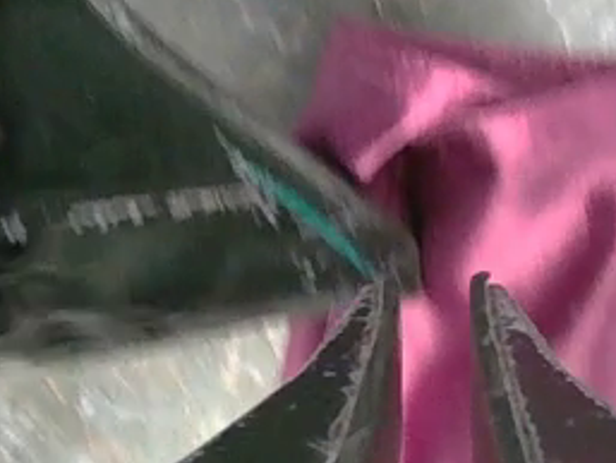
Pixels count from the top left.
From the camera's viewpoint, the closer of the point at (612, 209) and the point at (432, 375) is the point at (612, 209).
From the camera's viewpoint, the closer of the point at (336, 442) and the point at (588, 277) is the point at (336, 442).
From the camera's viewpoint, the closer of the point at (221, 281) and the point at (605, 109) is the point at (605, 109).
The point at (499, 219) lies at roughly 163 millimeters from the camera.
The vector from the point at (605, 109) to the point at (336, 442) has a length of 84 millimeters.
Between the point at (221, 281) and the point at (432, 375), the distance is 40 millimeters.
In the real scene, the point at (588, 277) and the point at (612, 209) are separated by 12 millimeters, point to point.
